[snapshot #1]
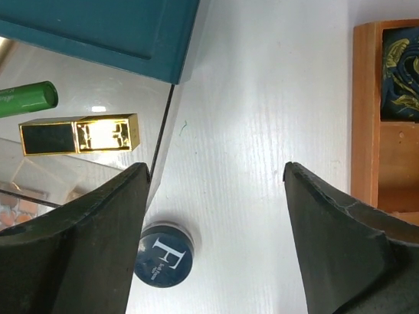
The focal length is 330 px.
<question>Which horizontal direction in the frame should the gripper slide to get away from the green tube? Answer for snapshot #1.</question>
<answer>right</answer>
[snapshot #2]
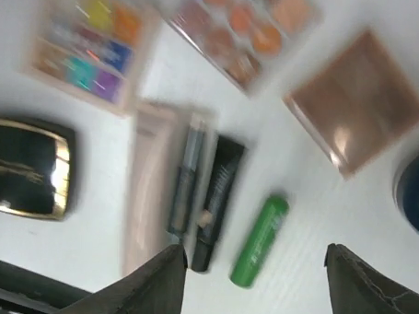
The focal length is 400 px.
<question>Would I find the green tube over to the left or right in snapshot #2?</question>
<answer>right</answer>
